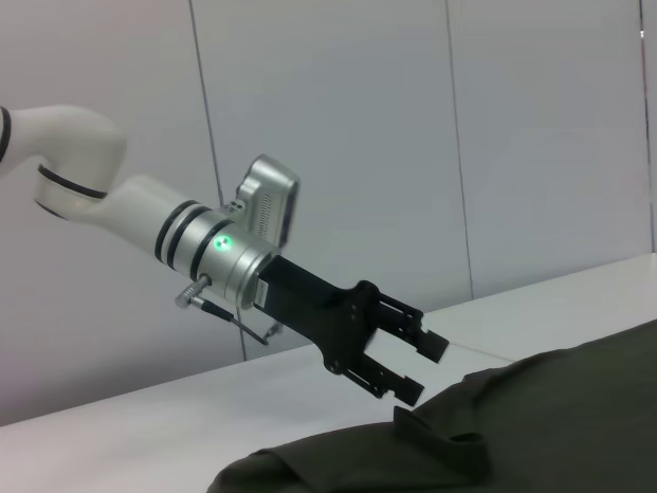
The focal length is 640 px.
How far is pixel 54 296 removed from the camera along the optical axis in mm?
816

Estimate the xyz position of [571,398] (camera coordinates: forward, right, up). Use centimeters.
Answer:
(58.7, 22.2, -13.9)

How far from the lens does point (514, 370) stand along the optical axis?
656 mm

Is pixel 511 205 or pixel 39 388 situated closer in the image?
pixel 39 388

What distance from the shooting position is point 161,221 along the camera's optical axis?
1.833ft

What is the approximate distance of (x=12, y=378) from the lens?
80.5cm

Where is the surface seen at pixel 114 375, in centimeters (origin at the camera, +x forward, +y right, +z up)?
(85.3, -28.1, -16.9)

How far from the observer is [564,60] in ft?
3.65

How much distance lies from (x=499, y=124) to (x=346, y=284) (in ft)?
1.25

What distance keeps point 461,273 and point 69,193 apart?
0.68 meters

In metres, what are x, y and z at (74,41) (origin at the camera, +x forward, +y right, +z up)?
(0.810, -0.316, 0.255)

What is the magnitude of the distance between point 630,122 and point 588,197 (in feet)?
0.53

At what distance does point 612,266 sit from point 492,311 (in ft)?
1.19

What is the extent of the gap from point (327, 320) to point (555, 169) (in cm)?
74.9

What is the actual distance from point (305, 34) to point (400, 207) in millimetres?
298

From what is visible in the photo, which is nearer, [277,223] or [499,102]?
[277,223]

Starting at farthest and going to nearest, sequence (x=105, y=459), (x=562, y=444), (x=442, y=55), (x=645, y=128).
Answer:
(x=645, y=128) → (x=442, y=55) → (x=105, y=459) → (x=562, y=444)

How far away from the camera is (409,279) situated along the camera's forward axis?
103.3cm

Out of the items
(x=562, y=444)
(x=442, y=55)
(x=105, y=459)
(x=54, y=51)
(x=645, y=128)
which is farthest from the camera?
(x=645, y=128)

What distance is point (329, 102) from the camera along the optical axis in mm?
950

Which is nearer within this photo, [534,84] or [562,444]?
[562,444]

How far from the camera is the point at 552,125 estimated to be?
1.12 metres

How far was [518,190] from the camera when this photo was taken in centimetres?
110.3
